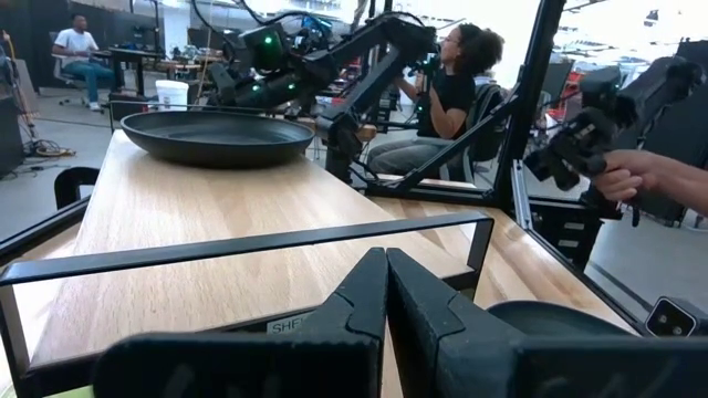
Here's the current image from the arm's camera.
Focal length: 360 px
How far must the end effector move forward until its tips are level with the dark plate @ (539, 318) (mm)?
232
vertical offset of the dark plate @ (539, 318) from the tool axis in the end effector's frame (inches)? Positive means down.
7.9
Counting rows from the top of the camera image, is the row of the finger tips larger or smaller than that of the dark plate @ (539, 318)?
smaller
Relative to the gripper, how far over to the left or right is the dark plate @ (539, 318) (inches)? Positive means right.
7.5
